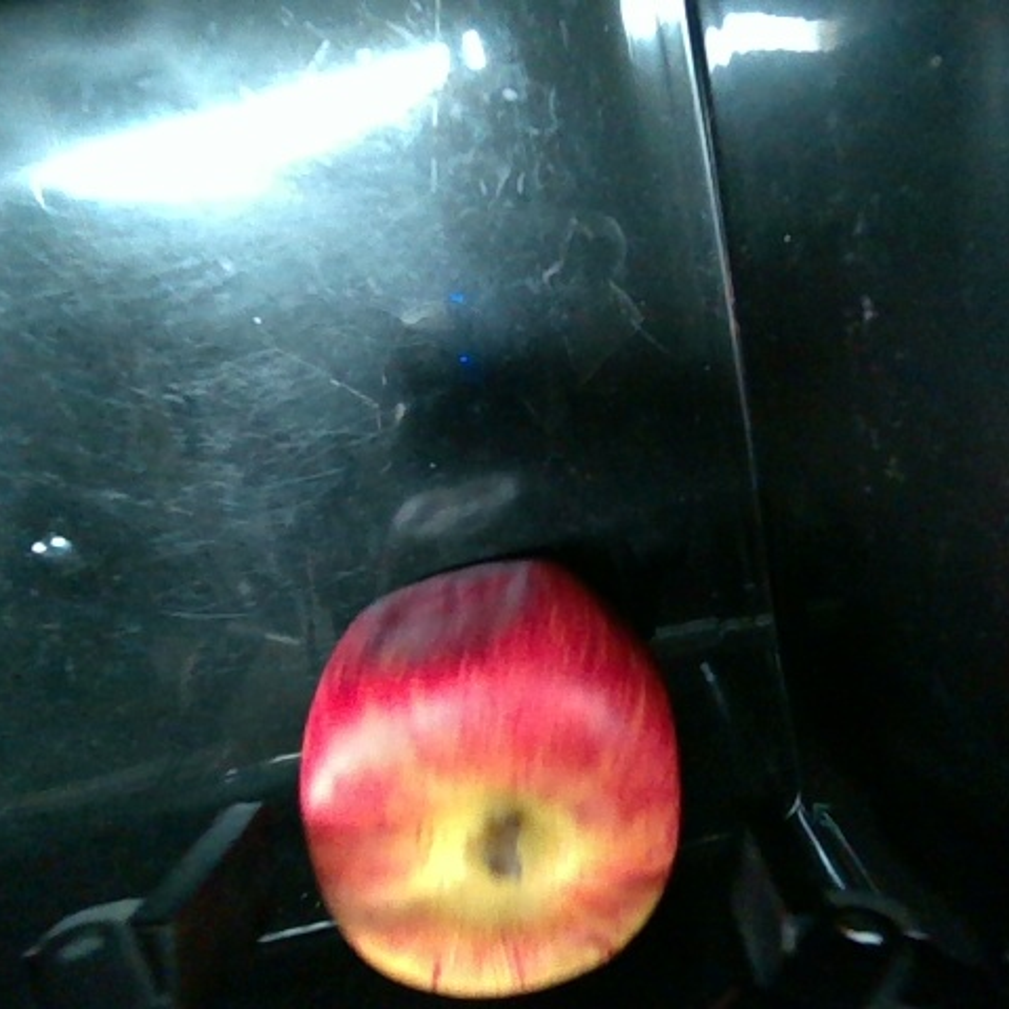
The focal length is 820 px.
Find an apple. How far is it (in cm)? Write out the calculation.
Pixel: (492, 793)
Edge pixels: (303, 819), (675, 742)
Span in pixels = sqrt((675 - 303)^2 + (819 - 742)^2) = 380 px
Physical span: about 6.2 cm
Distance = focal length * physical span / span in pixels = 820 * 6.2 / 380 = 13.4 cm
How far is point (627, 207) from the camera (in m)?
0.160
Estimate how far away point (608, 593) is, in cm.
18.5
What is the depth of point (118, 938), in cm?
10.7
